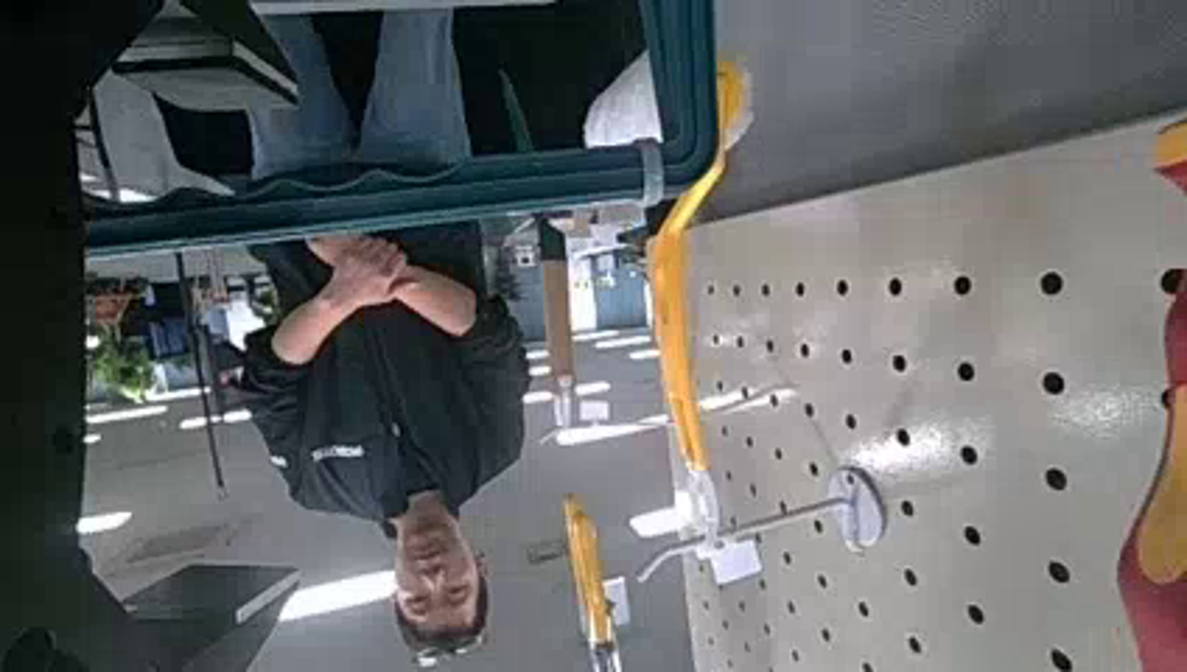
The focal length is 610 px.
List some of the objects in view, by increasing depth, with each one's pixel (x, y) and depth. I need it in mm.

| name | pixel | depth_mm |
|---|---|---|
| teal plastic bin | [678, 35] | 142 |
| white pegboard | [981, 340] | 194 |
| red and yellow object | [667, 256] | 221 |
| metal pegboard hook | [855, 499] | 259 |
| red and yellow object | [583, 541] | 392 |

